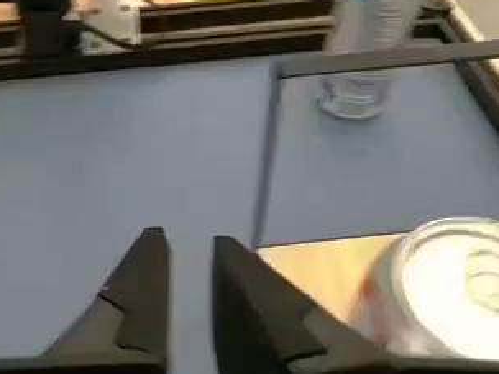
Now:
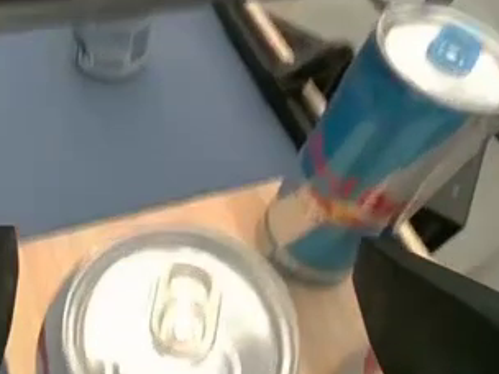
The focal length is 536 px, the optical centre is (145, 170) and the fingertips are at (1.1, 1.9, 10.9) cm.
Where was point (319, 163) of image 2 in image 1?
out of view
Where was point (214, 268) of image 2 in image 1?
out of view
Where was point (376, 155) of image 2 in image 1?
out of view
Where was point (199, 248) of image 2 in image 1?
[497, 241]
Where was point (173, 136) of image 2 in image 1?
[412, 175]
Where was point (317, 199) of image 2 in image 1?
out of view
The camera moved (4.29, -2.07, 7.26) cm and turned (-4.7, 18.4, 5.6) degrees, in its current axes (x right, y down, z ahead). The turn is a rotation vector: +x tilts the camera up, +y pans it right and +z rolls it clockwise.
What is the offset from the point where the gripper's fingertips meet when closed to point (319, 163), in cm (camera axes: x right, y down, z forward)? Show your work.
In image 1: out of view, so can't triangulate
Estimated depth ≈ 21.1 cm
Right of the camera = (x − centre x) × depth / focal length = (319 − 145) × 21.1 / 536 = 6.8 cm
Down from the camera = (y − centre y) × depth / focal length = (163 − 170) × 21.1 / 536 = -0.3 cm
Offset = (right, down, depth) − fingertips = (6.8, -0.3, 21.1) − (1.1, 1.9, 10.9) = (5.7, -2.2, 10.2) cm
Is that point where the fingertips would close? no
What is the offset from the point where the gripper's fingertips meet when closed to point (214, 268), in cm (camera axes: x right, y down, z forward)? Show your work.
In image 1: out of view, so can't triangulate
Estimated depth ≈ 13.0 cm
Right of the camera = (x − centre x) × depth / focal length = (214 − 145) × 13.0 / 536 = 1.7 cm
Down from the camera = (y − centre y) × depth / focal length = (268 − 170) × 13.0 / 536 = 2.4 cm
Offset = (right, down, depth) − fingertips = (1.7, 2.4, 13.0) − (1.1, 1.9, 10.9) = (0.6, 0.5, 2.1) cm
Is that point where the fingertips would close? no
